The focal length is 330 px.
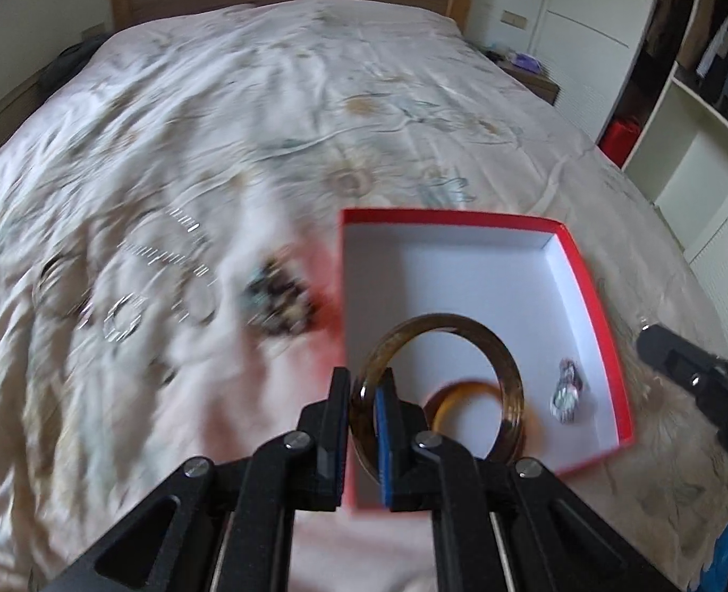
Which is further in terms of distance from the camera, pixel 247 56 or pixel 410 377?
pixel 247 56

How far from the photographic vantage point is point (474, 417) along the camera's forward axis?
20.2cm

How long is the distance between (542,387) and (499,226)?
0.139 meters

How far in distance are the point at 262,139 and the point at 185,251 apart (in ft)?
0.594

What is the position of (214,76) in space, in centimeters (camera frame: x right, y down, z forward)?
(-28.4, -41.5, 46.8)

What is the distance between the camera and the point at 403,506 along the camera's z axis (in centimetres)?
6.6

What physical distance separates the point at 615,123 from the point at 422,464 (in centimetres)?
173.3

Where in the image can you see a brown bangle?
(506, 358)

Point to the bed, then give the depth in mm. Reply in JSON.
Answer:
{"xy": [314, 93], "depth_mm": 445}

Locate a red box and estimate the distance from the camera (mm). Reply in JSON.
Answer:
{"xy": [601, 315], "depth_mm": 210}

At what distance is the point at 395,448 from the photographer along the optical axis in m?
0.077

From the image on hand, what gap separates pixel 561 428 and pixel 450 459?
18.9 cm

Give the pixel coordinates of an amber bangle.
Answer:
[453,392]

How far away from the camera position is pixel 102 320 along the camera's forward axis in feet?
0.677

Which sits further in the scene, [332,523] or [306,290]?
[306,290]

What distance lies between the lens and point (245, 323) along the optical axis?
8.70 inches

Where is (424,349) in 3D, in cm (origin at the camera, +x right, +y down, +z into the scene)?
(4.3, 3.7, 22.5)

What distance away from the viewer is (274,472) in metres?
0.067

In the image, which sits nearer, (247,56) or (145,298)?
(145,298)

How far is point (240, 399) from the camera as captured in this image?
7.59 inches

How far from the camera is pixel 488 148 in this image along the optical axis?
0.389m
